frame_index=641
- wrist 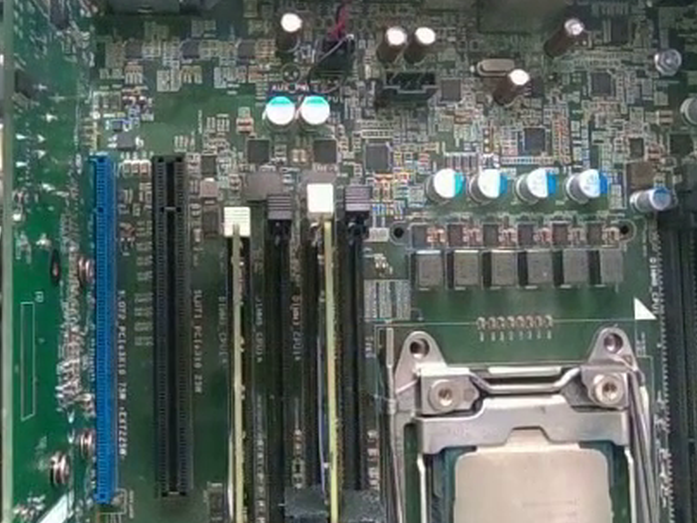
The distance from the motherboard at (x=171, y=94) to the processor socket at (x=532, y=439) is 137 mm.
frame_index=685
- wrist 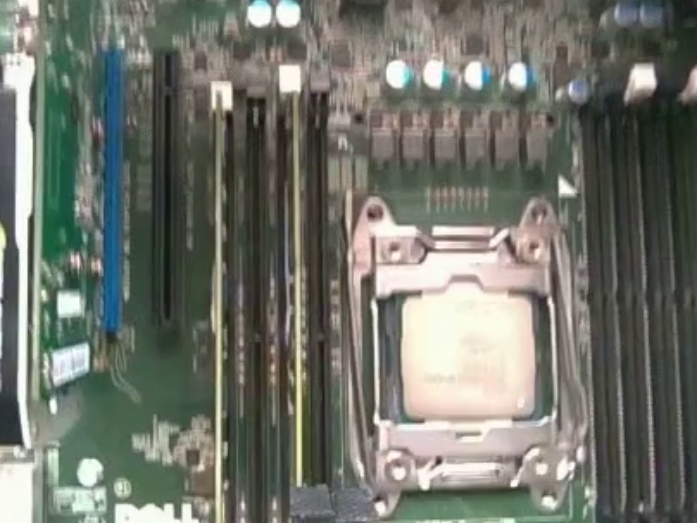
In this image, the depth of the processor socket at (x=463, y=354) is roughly 223 mm.
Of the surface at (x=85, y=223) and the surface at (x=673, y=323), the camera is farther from the surface at (x=673, y=323).
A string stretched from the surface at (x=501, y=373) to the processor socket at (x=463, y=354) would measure 14 mm.
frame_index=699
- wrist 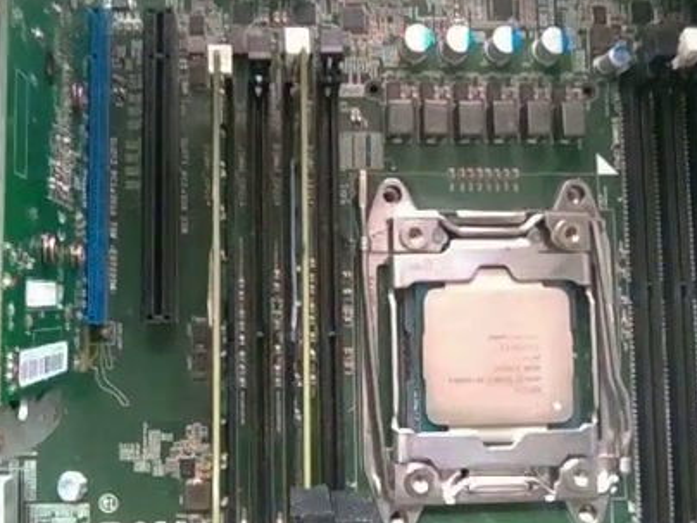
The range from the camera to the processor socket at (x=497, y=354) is 199 mm.
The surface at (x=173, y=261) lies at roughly 192 mm from the camera.
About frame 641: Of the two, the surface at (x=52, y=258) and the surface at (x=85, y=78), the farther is the surface at (x=85, y=78).
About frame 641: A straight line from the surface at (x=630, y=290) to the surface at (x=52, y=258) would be 157 mm long.
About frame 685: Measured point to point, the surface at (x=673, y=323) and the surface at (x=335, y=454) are 122 mm apart.
